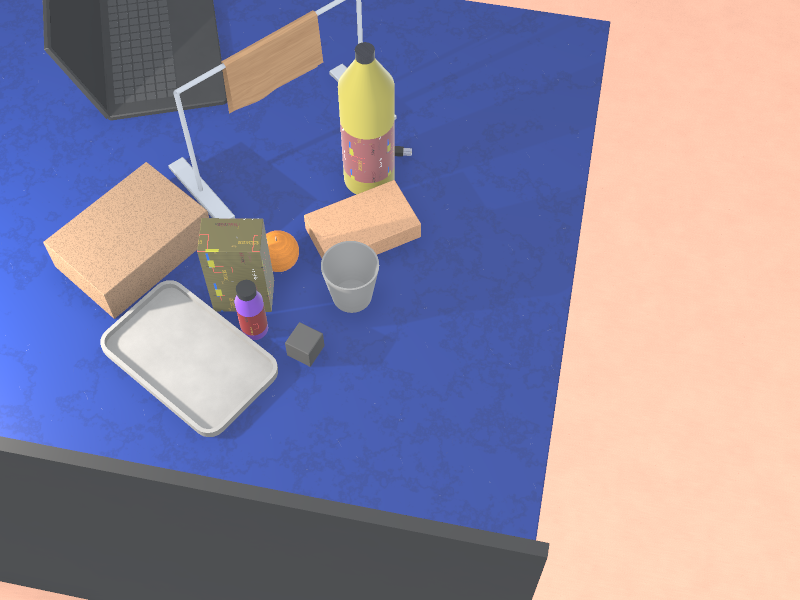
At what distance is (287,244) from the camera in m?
1.771

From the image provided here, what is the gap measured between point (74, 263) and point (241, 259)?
0.952 feet

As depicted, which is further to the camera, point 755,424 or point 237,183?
point 755,424

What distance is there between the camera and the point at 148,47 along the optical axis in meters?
2.050

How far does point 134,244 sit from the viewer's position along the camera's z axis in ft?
5.748

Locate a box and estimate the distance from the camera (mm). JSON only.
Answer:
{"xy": [234, 259], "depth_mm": 1642}

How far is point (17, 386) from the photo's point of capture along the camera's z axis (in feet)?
5.595

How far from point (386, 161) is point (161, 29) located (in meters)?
0.565

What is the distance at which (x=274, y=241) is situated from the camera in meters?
1.769

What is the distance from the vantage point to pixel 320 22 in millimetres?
2101

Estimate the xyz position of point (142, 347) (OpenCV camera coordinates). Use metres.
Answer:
(-0.405, 0.075, 1.737)

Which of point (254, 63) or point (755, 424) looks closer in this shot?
point (254, 63)

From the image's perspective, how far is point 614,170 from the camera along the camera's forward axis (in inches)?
107.69

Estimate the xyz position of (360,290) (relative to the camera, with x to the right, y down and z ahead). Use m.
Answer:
(-0.061, -0.015, 1.698)

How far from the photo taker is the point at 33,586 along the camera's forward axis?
2.185 metres

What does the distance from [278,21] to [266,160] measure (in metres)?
0.333

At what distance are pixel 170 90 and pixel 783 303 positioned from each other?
1457 mm

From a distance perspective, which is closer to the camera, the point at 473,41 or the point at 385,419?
the point at 385,419
